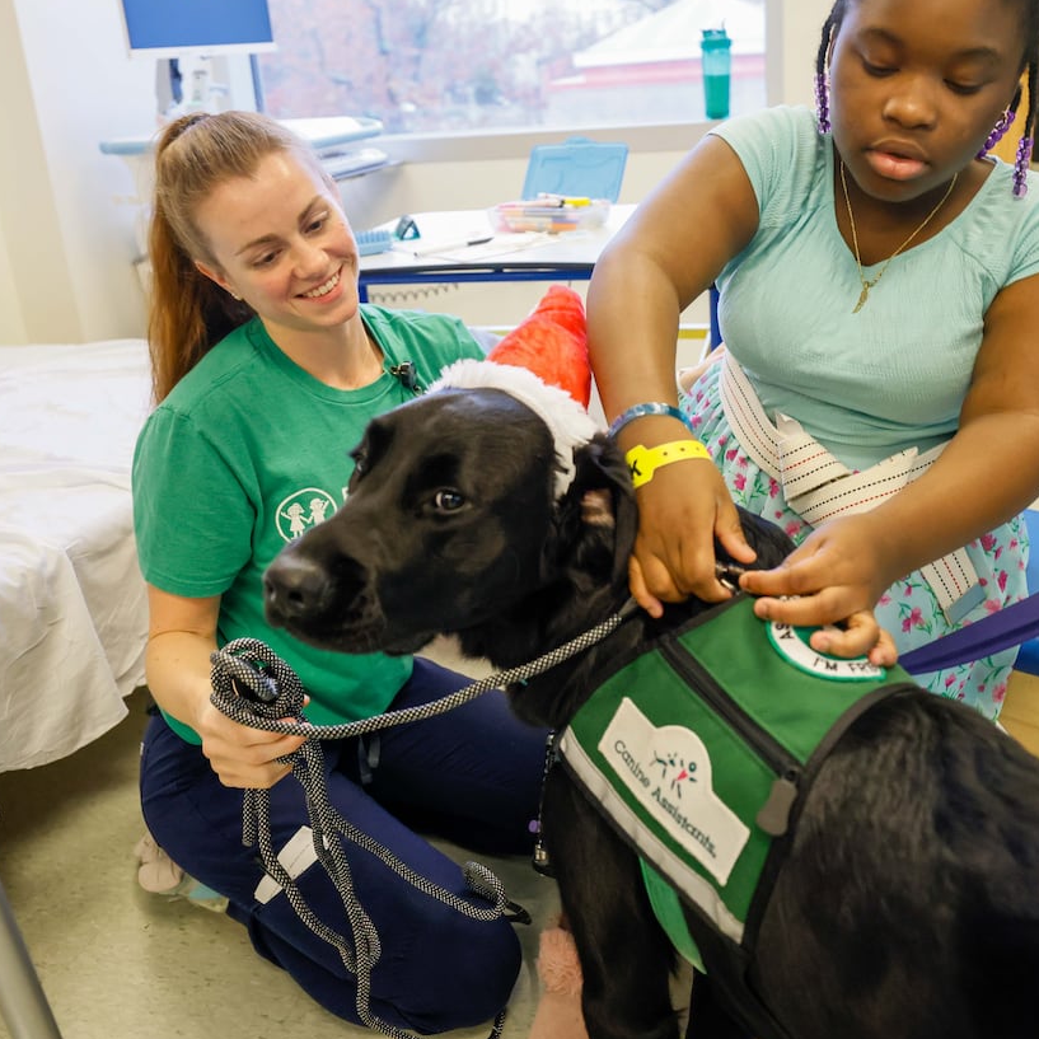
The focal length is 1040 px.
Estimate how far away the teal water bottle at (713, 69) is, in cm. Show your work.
Endpoints: (715, 28), (715, 121)
Actual span ~ 31.9 cm
Span in the image = 121 - 28 = 93 px
Depth = focal length * actual span / span in the image = 1040 * 31.9 / 93 = 356.7 cm
